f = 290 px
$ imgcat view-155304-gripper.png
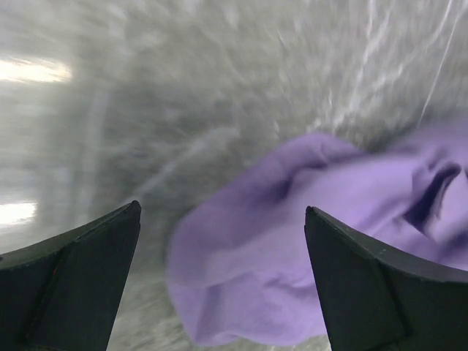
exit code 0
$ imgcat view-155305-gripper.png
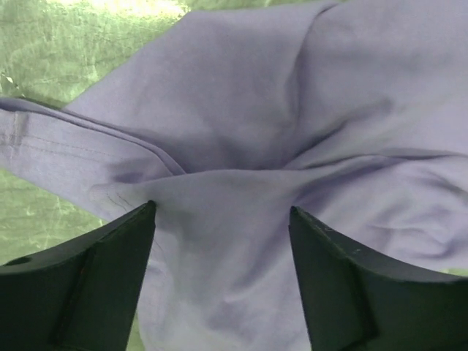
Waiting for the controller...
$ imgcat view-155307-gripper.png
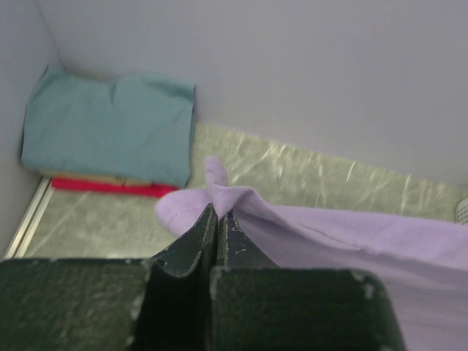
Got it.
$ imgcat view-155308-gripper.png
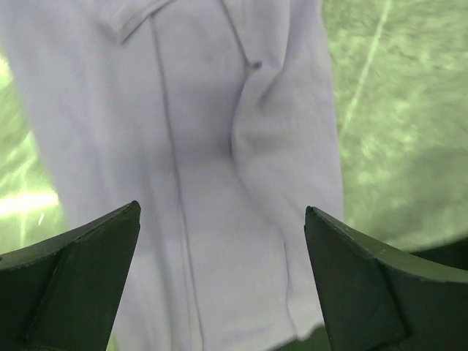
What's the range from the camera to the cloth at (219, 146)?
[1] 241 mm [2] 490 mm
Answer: [1]
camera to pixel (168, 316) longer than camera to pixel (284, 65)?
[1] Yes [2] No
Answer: [1]
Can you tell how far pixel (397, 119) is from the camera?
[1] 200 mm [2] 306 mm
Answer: [2]
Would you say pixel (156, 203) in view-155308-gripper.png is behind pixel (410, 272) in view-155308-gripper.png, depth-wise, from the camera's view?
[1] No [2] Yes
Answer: [2]
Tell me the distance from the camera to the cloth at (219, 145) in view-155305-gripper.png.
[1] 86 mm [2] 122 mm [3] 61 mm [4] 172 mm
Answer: [4]
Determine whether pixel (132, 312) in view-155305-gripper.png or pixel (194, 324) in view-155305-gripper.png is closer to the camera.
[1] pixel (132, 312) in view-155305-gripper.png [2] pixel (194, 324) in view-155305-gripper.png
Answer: [1]
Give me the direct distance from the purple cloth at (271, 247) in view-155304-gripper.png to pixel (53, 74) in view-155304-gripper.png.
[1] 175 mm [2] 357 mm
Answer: [1]
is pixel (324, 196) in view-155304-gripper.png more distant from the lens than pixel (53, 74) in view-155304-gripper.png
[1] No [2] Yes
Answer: [2]
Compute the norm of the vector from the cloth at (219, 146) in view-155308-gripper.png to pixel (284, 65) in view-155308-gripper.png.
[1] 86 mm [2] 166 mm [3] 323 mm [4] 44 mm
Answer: [1]
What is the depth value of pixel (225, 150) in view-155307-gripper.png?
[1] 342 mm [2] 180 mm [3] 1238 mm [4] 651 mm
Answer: [4]
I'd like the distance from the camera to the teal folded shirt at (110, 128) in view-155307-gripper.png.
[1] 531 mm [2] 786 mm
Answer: [1]
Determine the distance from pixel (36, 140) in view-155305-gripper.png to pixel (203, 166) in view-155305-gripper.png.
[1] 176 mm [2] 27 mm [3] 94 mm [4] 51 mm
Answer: [3]
